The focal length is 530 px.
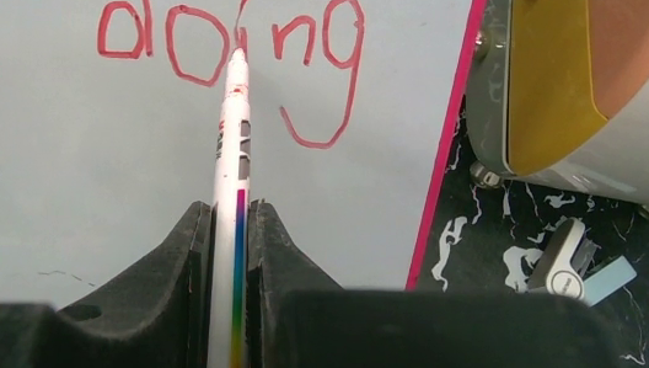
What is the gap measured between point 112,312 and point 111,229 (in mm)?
231

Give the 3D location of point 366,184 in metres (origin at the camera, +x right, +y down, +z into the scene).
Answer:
(0.022, 0.000, 0.292)

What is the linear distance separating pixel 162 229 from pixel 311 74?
0.396 feet

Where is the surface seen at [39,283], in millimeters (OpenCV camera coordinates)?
(-168, 59, 300)

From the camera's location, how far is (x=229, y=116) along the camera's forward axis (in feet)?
0.529

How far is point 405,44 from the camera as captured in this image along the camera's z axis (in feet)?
0.816

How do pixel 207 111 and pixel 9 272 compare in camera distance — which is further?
pixel 9 272

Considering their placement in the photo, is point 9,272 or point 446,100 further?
point 9,272

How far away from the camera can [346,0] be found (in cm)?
23.2

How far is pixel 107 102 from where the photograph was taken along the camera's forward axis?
0.798 ft

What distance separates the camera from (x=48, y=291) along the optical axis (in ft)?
0.993

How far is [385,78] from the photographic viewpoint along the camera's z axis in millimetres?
257

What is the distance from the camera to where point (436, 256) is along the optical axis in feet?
1.312

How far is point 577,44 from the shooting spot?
0.273 metres

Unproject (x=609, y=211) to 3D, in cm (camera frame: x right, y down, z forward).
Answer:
(21.2, 1.9, 42.9)

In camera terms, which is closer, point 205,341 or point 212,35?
point 205,341

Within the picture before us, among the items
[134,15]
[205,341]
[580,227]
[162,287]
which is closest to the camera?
[162,287]

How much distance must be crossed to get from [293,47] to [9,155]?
0.153 meters

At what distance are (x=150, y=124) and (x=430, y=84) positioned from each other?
0.453ft

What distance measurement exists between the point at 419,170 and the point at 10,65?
0.689ft

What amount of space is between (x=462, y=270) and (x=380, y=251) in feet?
0.345

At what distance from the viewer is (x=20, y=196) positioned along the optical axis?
0.872 feet

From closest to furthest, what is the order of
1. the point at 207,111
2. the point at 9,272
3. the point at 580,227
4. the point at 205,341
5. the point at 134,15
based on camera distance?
the point at 205,341 → the point at 134,15 → the point at 207,111 → the point at 9,272 → the point at 580,227
